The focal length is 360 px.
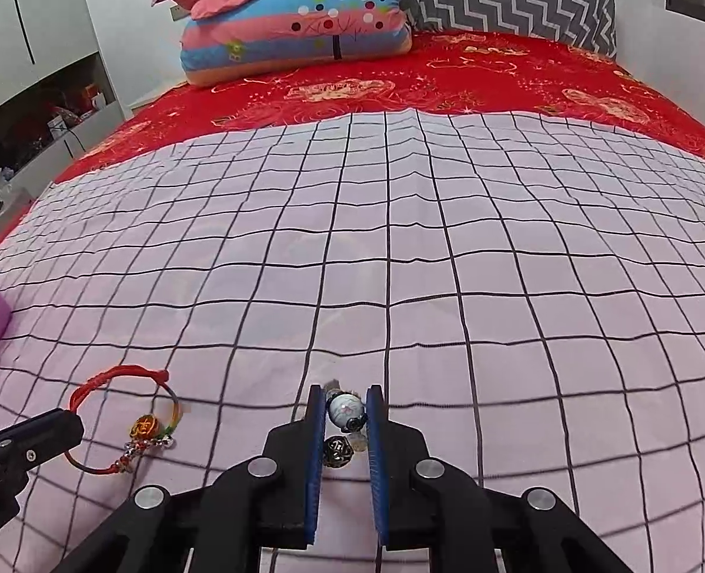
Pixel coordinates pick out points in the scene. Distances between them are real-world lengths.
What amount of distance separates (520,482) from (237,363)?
17.0 cm

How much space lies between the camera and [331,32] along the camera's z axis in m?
0.736

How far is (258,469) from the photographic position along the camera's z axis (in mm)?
73

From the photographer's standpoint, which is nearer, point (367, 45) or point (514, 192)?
point (514, 192)

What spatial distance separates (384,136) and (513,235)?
0.739 ft

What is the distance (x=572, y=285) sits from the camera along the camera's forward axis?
219mm

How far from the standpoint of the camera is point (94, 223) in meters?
0.367

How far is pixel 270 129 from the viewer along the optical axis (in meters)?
0.486

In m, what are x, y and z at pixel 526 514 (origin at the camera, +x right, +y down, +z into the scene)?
(0.037, 0.046, 0.058)

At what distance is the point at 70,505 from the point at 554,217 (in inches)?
16.61

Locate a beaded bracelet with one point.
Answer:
(344, 412)

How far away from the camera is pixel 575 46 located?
106.7 cm

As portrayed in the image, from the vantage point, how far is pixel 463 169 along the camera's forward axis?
343mm

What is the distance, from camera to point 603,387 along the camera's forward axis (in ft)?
0.534

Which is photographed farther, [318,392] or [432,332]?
[432,332]

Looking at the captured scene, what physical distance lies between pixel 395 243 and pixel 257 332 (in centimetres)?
12.0

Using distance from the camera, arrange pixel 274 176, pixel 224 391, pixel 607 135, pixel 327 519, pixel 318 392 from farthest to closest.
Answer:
pixel 607 135 > pixel 274 176 > pixel 224 391 > pixel 327 519 > pixel 318 392

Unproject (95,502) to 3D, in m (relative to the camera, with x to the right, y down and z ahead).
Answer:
(-0.151, 0.123, 0.143)
